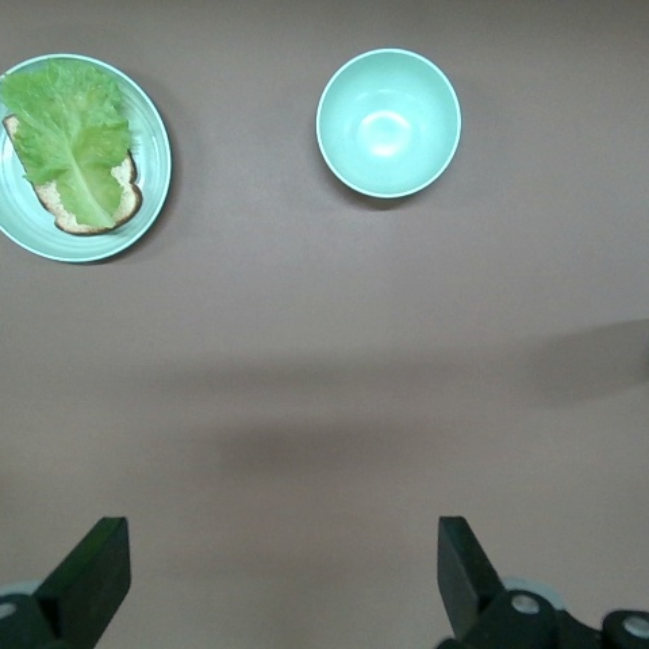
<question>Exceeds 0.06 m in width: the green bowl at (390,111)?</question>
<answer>Yes</answer>
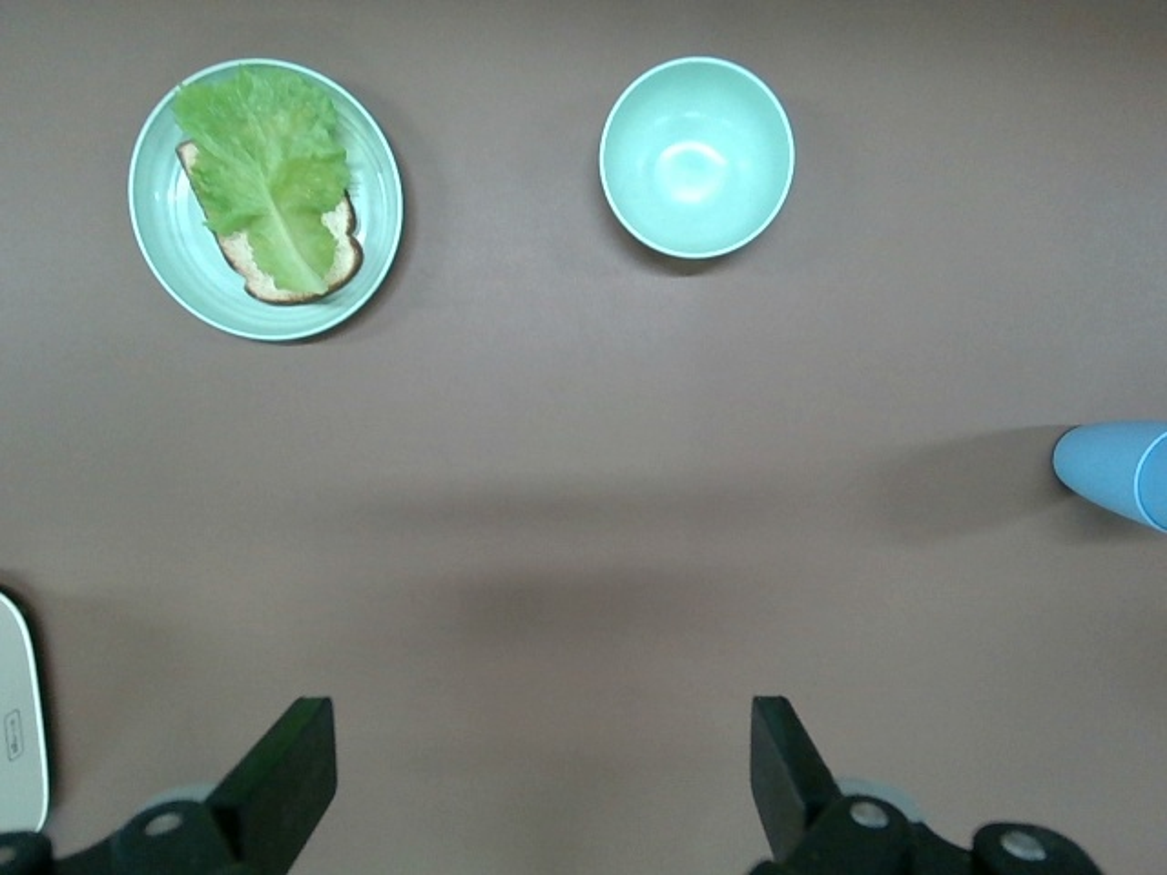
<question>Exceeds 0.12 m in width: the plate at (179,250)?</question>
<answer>Yes</answer>
